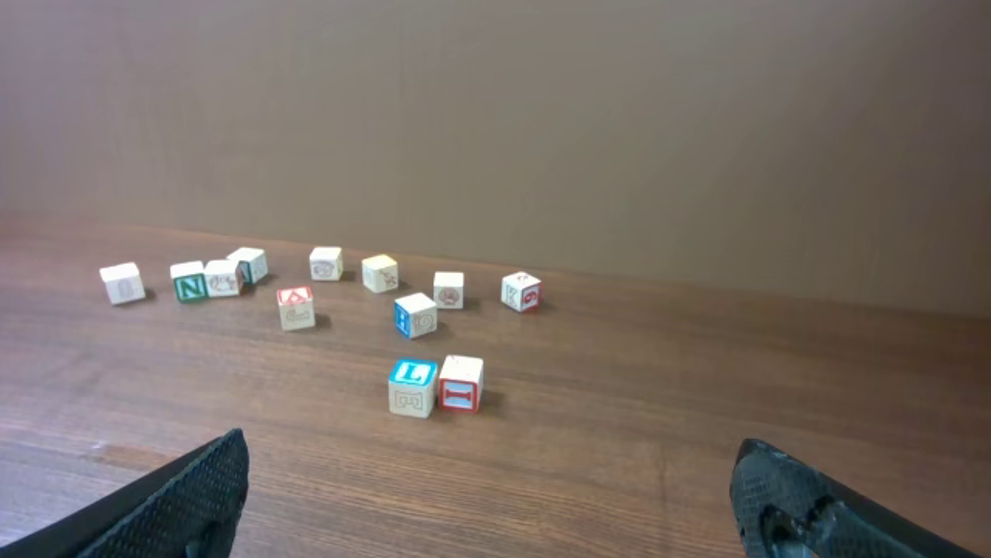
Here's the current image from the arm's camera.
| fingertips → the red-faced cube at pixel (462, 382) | 285 mm |
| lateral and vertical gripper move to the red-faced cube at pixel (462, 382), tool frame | left 23 mm, down 156 mm |
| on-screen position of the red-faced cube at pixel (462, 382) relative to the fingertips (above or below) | above |
